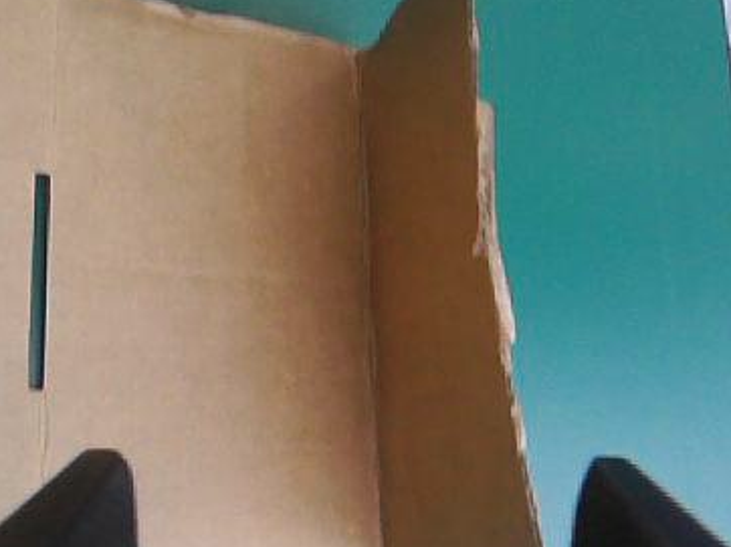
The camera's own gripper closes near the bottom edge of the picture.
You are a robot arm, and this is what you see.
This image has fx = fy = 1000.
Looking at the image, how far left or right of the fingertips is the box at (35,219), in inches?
left by 3.3 inches
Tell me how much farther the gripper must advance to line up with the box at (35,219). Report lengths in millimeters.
149 millimeters
